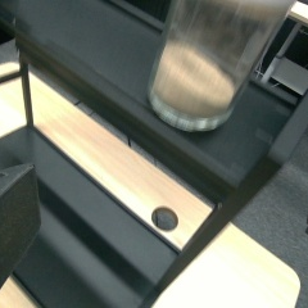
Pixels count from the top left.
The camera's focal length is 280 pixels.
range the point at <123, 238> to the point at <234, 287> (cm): 20.2
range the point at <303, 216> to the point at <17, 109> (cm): 151.9
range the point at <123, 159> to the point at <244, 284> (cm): 32.3
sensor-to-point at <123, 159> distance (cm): 59.0
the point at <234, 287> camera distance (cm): 47.0
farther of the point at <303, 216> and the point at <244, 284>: point at <303, 216>
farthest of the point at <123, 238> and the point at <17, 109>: point at <17, 109>
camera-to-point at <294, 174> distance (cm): 174.3
